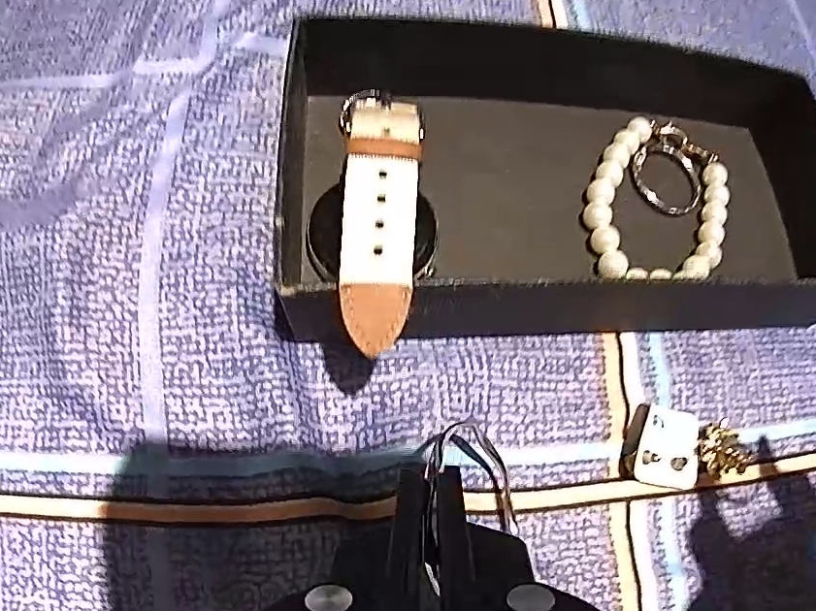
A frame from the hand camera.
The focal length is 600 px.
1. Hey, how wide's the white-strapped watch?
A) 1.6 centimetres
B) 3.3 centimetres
A
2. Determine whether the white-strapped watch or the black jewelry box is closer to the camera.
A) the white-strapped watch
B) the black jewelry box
A
